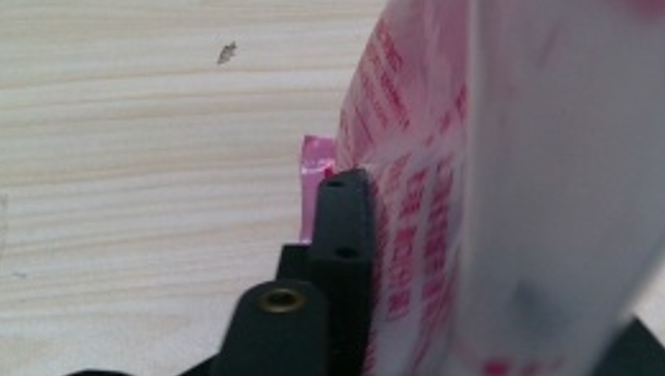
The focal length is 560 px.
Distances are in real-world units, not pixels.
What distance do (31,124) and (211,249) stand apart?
8.9 cm

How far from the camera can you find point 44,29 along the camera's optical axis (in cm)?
24.6

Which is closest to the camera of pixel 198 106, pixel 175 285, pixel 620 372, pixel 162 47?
pixel 620 372

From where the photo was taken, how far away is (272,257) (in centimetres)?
17.8

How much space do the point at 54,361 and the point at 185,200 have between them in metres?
0.063

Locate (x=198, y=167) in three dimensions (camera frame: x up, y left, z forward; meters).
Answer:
(0.007, 0.047, 0.200)

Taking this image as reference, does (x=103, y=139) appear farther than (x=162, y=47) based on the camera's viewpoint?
No

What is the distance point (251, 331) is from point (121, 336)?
0.345ft

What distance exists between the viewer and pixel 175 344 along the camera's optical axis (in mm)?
158

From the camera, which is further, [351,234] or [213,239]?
[213,239]

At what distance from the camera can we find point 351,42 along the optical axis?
0.253m

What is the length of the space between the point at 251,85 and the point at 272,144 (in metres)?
0.034

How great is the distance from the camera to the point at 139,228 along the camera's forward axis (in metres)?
0.183

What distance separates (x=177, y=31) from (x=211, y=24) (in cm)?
1.5

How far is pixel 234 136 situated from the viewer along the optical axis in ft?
0.693

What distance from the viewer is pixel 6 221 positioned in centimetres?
18.2

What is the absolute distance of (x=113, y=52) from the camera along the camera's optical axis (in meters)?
0.239

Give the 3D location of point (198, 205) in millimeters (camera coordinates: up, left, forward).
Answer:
(-6, 45, 190)

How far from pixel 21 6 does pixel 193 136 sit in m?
0.114

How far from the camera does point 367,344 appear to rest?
0.087 metres

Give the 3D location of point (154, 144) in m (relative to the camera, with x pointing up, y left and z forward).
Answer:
(0.016, 0.064, 0.206)

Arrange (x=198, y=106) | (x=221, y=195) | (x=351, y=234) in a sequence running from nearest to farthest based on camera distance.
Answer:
(x=351, y=234) < (x=221, y=195) < (x=198, y=106)

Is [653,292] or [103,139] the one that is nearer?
[653,292]
